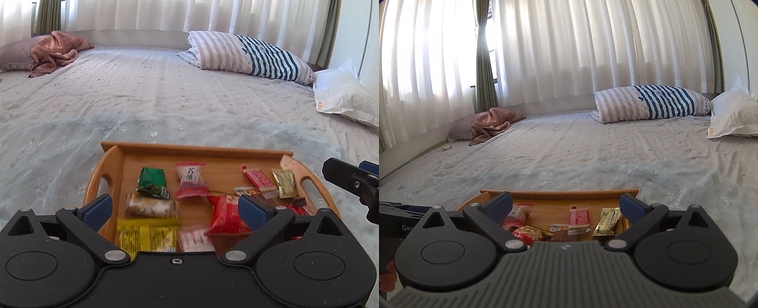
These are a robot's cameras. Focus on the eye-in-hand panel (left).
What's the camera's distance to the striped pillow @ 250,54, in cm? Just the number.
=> 107.6
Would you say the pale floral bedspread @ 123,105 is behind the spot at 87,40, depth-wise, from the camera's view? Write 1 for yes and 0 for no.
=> 0
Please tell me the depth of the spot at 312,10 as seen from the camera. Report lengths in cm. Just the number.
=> 121.1
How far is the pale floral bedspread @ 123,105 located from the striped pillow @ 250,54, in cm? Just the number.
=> 90.7
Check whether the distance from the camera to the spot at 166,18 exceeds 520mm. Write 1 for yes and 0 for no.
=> 1
